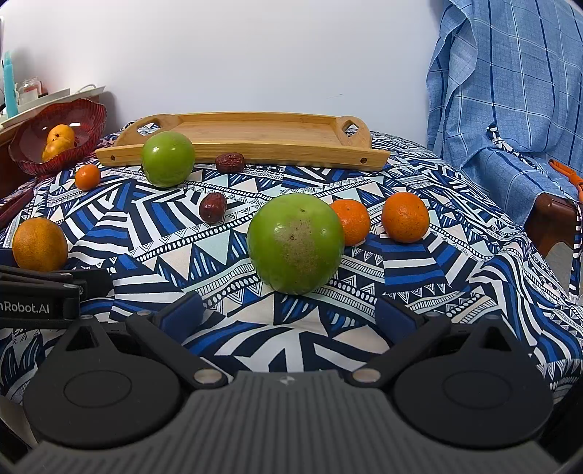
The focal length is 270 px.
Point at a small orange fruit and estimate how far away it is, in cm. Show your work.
Location: (353, 214)
Edge pixels: (345, 199), (361, 241)
Size in pixels = sqrt((361 - 345)^2 + (241 - 199)^2) = 45 px
Physical size ≈ 3.1 cm
Distance from the camera = focal length * physical size / size in pixels = 270 * 3.1 / 45 = 18.6 cm
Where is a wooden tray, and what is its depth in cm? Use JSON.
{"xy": [278, 143], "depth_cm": 29.0}
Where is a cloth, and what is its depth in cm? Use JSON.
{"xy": [484, 76], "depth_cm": 44.6}
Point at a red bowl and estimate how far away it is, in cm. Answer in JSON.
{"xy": [86, 116], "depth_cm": 40.2}
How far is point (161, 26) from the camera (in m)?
0.520
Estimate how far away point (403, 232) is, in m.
0.190
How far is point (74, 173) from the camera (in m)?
0.300
